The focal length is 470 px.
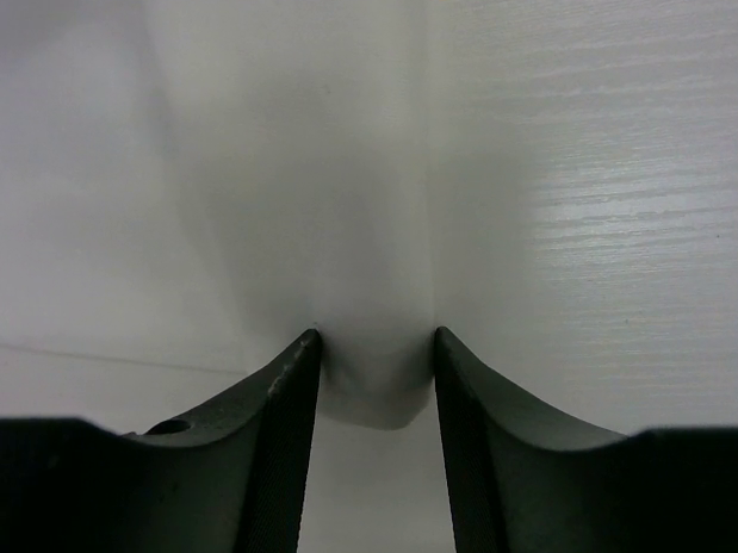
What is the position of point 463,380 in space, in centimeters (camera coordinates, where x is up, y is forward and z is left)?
(-2.2, 9.9, -2.0)

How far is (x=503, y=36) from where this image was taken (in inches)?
4.62

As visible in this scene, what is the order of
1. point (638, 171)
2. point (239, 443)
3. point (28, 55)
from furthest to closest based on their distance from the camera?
point (28, 55) → point (638, 171) → point (239, 443)

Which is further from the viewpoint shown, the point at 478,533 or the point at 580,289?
the point at 580,289

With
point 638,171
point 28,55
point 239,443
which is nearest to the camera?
point 239,443

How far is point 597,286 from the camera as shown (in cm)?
13.4

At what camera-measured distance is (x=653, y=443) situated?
0.033m

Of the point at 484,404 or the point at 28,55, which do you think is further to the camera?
the point at 28,55

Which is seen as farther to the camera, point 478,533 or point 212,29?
point 212,29

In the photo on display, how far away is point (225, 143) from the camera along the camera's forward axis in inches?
5.60

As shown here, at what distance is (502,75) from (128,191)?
12.2cm

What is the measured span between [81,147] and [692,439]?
176 mm

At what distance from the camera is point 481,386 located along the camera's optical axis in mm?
96

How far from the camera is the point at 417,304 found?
0.484 feet

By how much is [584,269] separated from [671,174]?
0.109 ft

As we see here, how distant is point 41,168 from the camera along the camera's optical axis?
0.159 m

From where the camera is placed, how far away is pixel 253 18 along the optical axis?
127 mm

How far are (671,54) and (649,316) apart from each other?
0.231 ft

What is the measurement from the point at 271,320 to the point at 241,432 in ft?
0.299

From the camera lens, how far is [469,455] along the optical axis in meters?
0.083

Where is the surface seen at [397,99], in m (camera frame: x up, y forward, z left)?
(0.048, 0.127, -0.008)

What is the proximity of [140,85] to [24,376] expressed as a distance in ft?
0.452

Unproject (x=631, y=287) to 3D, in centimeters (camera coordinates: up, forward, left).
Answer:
(-0.3, 13.3, -7.6)
